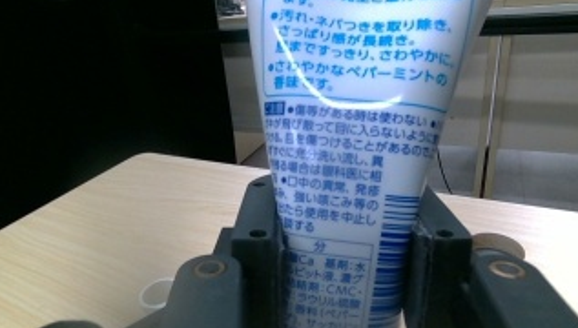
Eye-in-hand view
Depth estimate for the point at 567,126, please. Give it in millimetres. 1315 millimetres
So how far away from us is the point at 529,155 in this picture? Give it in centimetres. 147.2 centimetres
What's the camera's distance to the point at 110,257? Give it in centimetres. 42.0 centimetres
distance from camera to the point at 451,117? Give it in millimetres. 1485 millimetres
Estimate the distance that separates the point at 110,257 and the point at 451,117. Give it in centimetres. 136.1 centimetres
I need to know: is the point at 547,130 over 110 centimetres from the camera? Yes
